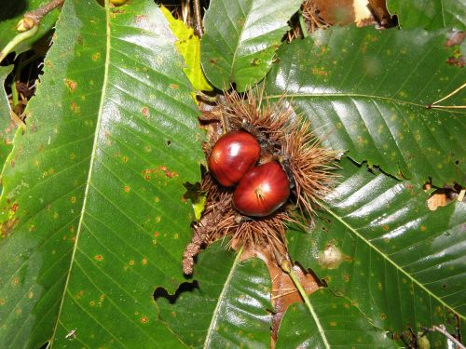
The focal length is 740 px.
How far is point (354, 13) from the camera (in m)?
0.334
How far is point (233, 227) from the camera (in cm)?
32.0
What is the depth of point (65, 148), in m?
0.275
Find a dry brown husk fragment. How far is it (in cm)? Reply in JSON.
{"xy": [276, 147], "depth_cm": 31.7}
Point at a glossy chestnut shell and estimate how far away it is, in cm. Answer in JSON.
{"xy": [233, 156], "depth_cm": 29.9}
